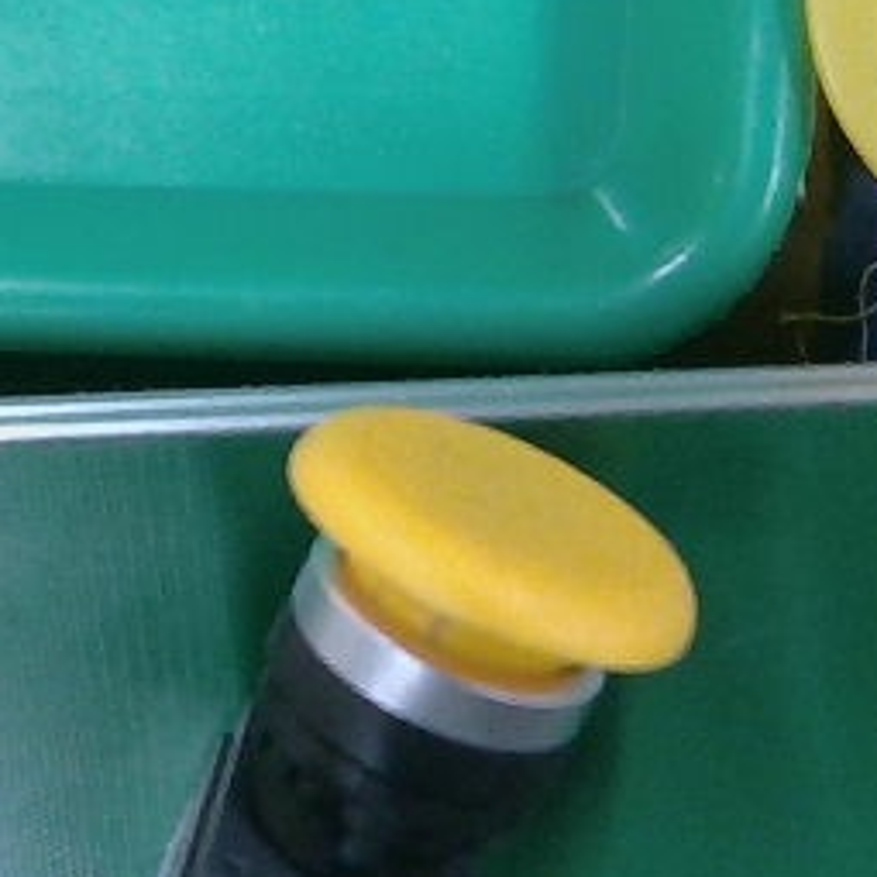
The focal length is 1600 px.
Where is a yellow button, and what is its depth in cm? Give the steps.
Position in the image: (490, 551)
Opposite edges: (294, 448), (673, 658)
Size in pixels = √((673 − 294)² + (658 − 448)²) = 433 px
True size ≈ 4.0 cm
Depth = focal length × true size / size in pixels = 1600 × 4.0 / 433 = 14.8 cm
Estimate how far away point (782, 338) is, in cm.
22.9
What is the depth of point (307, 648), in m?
0.147
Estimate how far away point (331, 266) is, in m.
0.212
